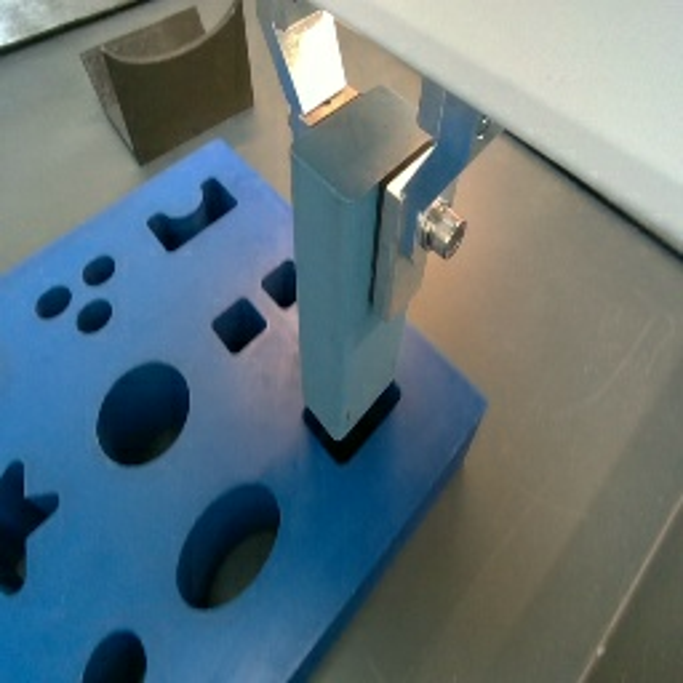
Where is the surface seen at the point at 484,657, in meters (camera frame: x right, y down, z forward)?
(0.071, 0.110, 0.194)

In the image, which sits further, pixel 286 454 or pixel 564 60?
pixel 286 454

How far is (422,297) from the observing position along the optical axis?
294mm

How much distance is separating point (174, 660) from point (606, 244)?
34.8 cm

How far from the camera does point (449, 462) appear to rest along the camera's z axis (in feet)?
0.615

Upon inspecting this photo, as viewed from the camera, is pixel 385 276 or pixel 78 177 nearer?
pixel 385 276

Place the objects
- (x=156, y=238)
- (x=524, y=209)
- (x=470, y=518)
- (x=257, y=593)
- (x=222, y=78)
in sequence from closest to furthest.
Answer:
(x=257, y=593) → (x=470, y=518) → (x=156, y=238) → (x=524, y=209) → (x=222, y=78)

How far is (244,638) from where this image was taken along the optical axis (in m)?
0.153

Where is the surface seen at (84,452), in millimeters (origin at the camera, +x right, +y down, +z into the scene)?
(-112, 36, 187)

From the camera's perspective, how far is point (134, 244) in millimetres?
247

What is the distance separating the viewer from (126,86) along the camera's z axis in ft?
1.060

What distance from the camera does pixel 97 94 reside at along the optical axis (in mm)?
383

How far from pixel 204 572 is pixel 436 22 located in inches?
7.41

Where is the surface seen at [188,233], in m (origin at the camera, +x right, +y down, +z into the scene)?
(-0.093, -0.053, 0.267)

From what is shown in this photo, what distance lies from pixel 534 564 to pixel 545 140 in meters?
0.196

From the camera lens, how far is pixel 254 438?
190mm

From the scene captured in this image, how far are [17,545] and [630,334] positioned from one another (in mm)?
366

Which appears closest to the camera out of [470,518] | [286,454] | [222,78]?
[286,454]

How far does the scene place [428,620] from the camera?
0.660ft

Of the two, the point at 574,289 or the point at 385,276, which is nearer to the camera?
the point at 385,276

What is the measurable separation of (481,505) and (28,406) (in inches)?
9.15

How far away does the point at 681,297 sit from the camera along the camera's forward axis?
0.295 metres

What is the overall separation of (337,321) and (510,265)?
21.4cm
